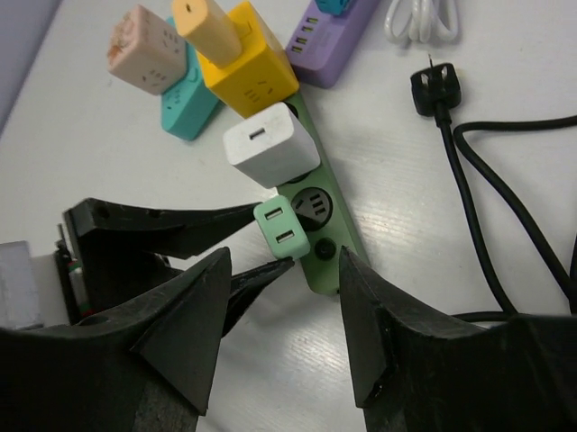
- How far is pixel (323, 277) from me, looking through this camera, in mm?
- 268 millimetres
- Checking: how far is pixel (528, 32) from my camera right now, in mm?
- 276 millimetres
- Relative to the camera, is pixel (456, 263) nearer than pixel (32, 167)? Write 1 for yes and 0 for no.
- 1
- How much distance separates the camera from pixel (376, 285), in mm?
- 101 millimetres
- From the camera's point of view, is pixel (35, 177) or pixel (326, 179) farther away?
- Pixel (35, 177)
